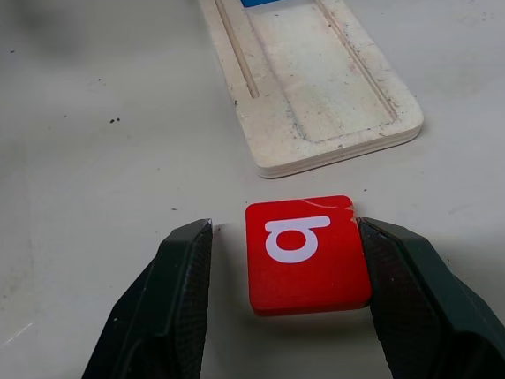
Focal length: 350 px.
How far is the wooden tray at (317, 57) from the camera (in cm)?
14.3
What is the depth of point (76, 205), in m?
0.121
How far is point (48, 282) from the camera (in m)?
0.108
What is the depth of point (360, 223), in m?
0.101
